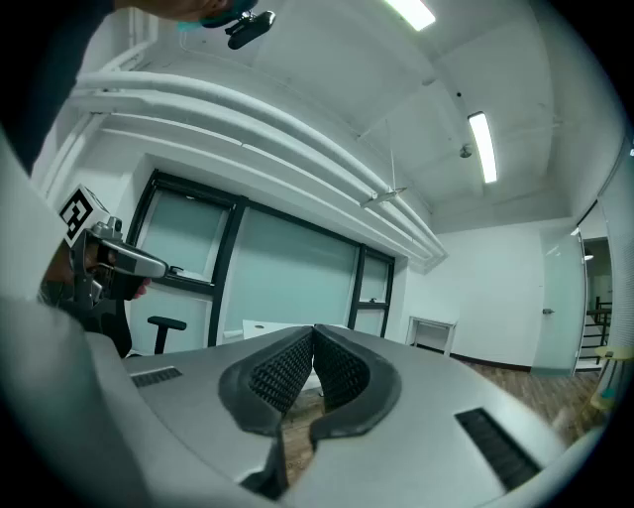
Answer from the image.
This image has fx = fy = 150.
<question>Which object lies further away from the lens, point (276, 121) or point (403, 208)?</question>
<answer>point (403, 208)</answer>
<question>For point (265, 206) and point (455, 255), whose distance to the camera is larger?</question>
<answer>point (455, 255)</answer>
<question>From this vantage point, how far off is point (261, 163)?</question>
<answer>1.17m</answer>
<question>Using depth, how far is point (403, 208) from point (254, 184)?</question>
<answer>1.51m</answer>
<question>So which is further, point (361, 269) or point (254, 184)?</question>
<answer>point (361, 269)</answer>
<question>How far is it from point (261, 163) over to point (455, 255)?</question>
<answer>3.63m</answer>
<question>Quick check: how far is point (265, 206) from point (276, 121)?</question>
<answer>0.88m</answer>
